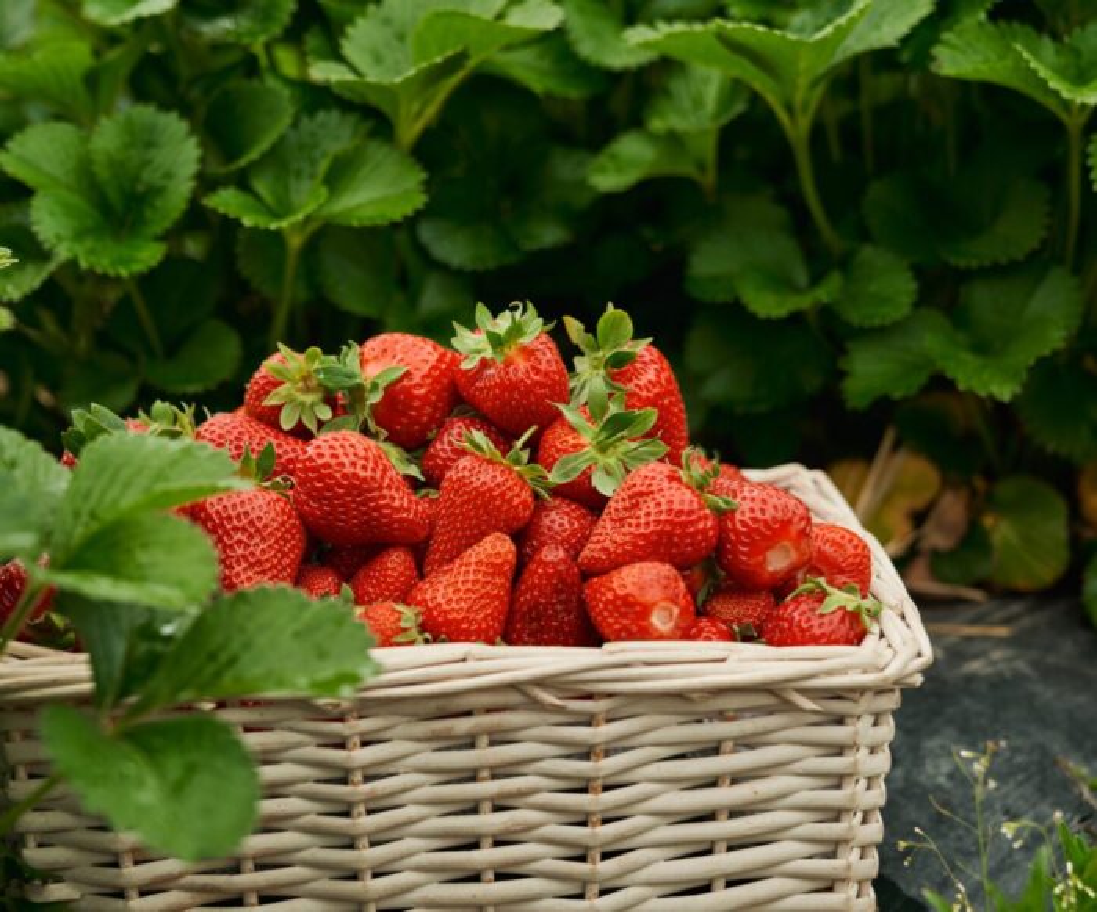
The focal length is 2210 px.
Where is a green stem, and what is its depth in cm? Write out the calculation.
Location: (1074, 182)
Edges: (1068, 268), (1077, 110)
Size in the image = √((1077 - 1068)² + (268 - 110)²) = 158 px
True size ≈ 6.2 cm
Depth = focal length × true size / size in the image = 2210 × 6.2 / 158 = 86.7 cm
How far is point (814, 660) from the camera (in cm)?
58.5
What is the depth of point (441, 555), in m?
0.63
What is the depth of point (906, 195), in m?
0.91
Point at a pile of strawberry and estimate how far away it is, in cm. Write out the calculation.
Location: (517, 499)
Edges: (129, 423), (868, 568)
Size in the image = √((868 - 129)² + (568 - 423)²) = 753 px
True size ≈ 21.5 cm
Depth = focal length × true size / size in the image = 2210 × 21.5 / 753 = 63.1 cm
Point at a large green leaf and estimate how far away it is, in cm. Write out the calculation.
Location: (264, 651)
Edges: (154, 673), (367, 635)
Size in the image = √((367 - 154)² + (673 - 635)²) = 216 px
True size ≈ 5.2 cm
Depth = focal length × true size / size in the image = 2210 × 5.2 / 216 = 53.2 cm
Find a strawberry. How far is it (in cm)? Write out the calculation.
Location: (655, 521)
Edges: (579, 557), (720, 497)
Size in the image = √((720 - 579)² + (557 - 497)²) = 153 px
True size ≈ 4.2 cm
Depth = focal length × true size / size in the image = 2210 × 4.2 / 153 = 60.7 cm
